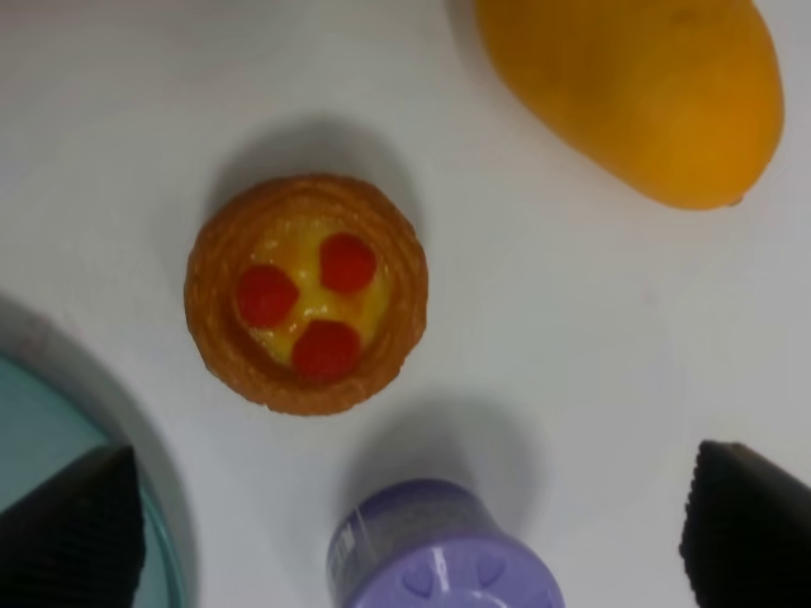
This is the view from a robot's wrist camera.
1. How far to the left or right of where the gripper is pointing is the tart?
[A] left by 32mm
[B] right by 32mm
A
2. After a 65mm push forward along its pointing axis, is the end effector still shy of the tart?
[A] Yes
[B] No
A
